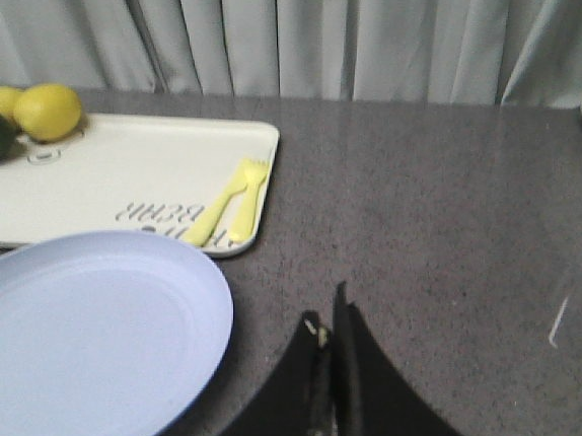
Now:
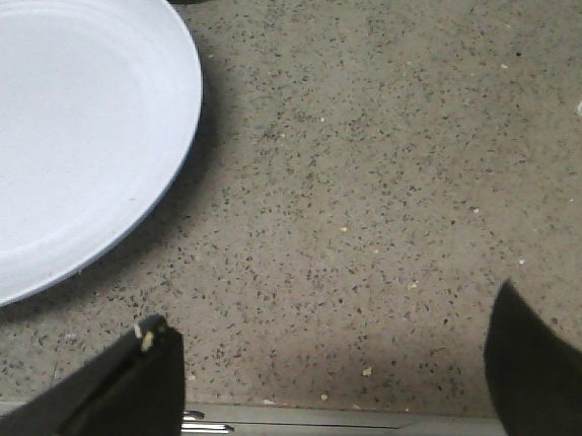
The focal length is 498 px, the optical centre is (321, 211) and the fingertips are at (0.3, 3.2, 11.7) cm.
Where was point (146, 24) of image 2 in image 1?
[194, 275]
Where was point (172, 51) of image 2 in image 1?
[211, 293]
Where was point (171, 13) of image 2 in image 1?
[213, 267]
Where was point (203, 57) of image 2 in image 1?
[232, 296]
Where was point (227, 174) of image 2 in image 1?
[245, 383]
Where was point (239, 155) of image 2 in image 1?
[254, 367]
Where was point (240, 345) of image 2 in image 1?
out of view
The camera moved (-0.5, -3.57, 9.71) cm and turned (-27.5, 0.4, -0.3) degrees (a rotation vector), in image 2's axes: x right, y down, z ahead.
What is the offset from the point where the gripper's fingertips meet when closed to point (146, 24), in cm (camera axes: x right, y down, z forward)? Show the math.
In image 1: (194, 275)
Lens distortion: small
Corrected for the turn = (194, 275) rotated by (27.5, -0.4, 0.3) degrees = (183, 27)
Disparity in x = 183 - 146 = 37 px
Pixels from centre = 183 - 321 = -138 px
Depth = (focal length · move right - pixels from centre · move ahead) / disparity = (498 · (-0.5) - (-138) · 9.71) / 37 = (-249 - (-1339.98)) / 37 = 1090.98 / 37 = 29.5 cm
Right of the camera ≈ -10.2 cm
Down from the camera ≈ -10.9 cm
From the fingertips = (right, down, depth) - fingertips = (-10.2, -10.9, 29.5) - (0.3, 3.2, 11.7) = (-10.5, -14.1, 17.8) cm
Between the fingers? no
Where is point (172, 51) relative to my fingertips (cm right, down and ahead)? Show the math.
In image 1: (211, 293)
Lens distortion: small
Corrected for the turn = (211, 293) rotated by (27.5, -0.4, 0.3) degrees = (203, 47)
Disparity in x = 203 - 172 = 31 px
Pixels from centre = 203 - 321 = -118 px
Depth = (focal length · move right - pixels from centre · move ahead) / disparity = (498 · (-0.5) - (-118) · 9.71) / 31 = (-249 - (-1145.78)) / 31 = 896.78 / 31 = 28.9 cm
Right of the camera = (x - centre x) · depth / focal length = (172 - 321) · 28.9 / 498 = -8.6 cm
Down from the camera = (y - centre y) · depth / focal length = (51 - 211) · 28.9 / 498 = -9.3 cm
From the fingertips = (right, down, depth) - fingertips = (-8.6, -9.3, 28.9) - (0.3, 3.2, 11.7) = (-8.9, -12.5, 17.2) cm
Between the fingers? no
